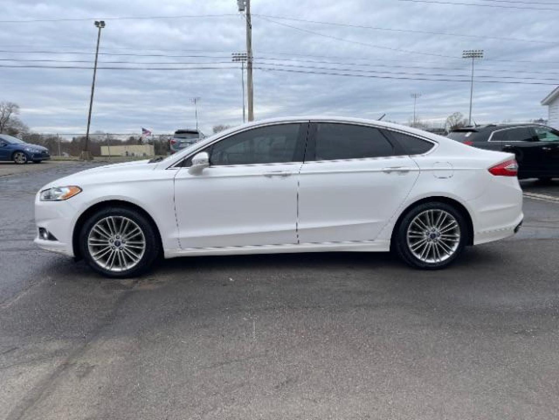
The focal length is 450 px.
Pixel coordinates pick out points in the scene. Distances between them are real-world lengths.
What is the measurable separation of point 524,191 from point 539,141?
4.23 ft

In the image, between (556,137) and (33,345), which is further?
(556,137)

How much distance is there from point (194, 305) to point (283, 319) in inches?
33.3

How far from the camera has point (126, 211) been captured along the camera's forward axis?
454 cm

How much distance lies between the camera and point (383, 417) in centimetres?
239

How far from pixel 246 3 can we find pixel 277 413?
3029cm

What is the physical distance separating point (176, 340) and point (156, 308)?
2.19 feet

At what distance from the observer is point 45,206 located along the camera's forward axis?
4594mm

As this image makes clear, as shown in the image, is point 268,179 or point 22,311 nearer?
point 22,311

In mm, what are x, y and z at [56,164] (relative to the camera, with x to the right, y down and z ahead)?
(-12242, -2483, 24438)

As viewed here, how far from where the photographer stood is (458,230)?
4.80 meters

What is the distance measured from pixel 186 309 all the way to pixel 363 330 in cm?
151

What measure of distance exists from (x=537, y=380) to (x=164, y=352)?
2.41 metres

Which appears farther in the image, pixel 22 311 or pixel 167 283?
pixel 167 283

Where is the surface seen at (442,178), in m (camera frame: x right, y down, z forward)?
(1.73, -0.34, 4.71)

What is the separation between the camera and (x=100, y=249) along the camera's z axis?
4621 mm

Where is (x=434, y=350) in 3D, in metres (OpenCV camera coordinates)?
(1.08, 0.97, 3.09)

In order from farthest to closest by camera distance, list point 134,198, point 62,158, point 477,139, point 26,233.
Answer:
point 62,158, point 477,139, point 26,233, point 134,198

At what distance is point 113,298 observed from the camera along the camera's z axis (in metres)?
4.13

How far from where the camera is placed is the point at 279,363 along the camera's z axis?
2945mm

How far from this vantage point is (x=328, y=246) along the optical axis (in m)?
4.75

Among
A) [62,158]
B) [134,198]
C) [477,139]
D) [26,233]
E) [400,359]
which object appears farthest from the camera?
[62,158]

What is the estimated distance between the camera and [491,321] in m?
3.54
